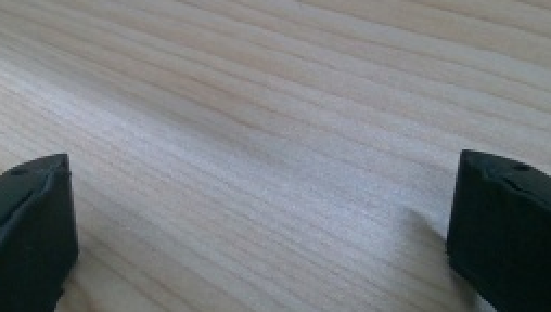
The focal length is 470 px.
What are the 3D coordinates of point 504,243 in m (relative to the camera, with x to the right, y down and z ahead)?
(0.036, 0.014, 0.079)

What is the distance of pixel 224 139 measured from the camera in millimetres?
115

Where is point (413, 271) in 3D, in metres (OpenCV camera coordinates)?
(0.029, 0.025, 0.106)

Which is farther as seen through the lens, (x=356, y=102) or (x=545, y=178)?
(x=356, y=102)

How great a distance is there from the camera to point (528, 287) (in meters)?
0.075

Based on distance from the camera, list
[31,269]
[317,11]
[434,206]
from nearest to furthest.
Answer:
[31,269]
[434,206]
[317,11]

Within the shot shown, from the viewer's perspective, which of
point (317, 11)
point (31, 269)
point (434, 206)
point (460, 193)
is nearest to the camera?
point (31, 269)

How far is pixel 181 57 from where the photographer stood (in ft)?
0.412

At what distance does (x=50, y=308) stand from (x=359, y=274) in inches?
2.44

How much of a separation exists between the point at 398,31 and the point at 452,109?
1.09 inches

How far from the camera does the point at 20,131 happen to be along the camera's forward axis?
4.33 inches

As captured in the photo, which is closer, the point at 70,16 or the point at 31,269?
the point at 31,269

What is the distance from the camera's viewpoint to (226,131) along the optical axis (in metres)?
0.116

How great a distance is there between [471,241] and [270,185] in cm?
4.4

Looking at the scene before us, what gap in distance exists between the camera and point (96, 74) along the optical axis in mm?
120

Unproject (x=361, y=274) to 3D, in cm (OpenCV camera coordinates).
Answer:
(1.8, 2.5, 10.4)

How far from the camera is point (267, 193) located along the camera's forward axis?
4.33 inches

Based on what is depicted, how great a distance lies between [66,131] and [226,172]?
41 mm

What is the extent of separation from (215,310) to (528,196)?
60mm

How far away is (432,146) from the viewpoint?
0.121 metres

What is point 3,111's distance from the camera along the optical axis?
0.112m

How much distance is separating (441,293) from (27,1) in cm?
13.3

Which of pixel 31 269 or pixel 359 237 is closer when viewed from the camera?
pixel 31 269
